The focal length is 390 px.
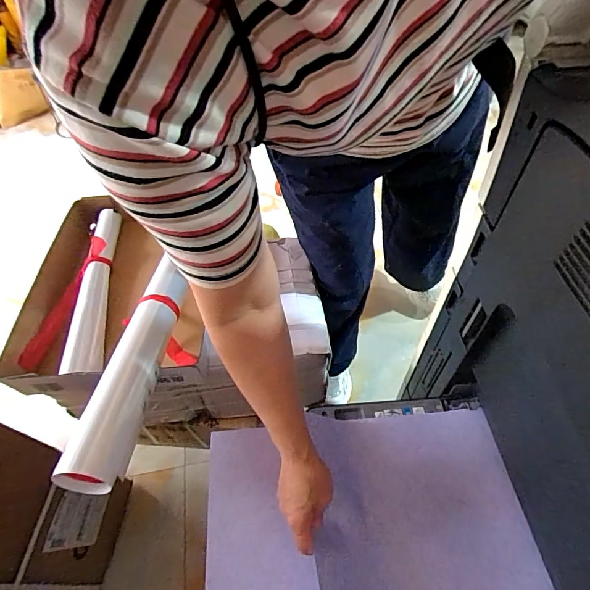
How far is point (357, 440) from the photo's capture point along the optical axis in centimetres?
61.9

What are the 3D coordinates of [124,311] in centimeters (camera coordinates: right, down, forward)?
(-35.4, 3.4, 80.9)

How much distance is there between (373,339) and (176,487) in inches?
27.05

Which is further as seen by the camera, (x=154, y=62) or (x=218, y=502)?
(x=218, y=502)

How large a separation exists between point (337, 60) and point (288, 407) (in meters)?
0.339

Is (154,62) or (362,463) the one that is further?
(362,463)

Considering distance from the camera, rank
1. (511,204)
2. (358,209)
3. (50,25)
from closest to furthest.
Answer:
(50,25) → (511,204) → (358,209)

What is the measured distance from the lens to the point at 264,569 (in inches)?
20.31

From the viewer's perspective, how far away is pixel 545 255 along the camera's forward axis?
1.210 ft

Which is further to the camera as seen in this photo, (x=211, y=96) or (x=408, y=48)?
(x=408, y=48)

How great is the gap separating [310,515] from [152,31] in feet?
1.576

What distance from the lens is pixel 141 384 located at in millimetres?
560

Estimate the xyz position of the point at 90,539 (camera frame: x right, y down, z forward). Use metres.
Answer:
(-0.452, 0.540, 0.860)

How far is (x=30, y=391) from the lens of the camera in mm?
656

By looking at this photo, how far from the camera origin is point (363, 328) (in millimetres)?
1200

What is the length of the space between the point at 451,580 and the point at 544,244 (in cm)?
44.3

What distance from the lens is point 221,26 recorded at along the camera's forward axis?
0.180 m

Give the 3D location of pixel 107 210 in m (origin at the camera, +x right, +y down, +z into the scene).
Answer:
(-0.437, -0.197, 0.909)

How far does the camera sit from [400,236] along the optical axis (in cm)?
100.0

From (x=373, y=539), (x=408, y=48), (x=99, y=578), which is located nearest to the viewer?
(x=408, y=48)

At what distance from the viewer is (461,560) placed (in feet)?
1.709

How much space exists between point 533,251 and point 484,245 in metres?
0.096

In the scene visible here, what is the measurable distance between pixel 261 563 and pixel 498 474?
0.361 meters
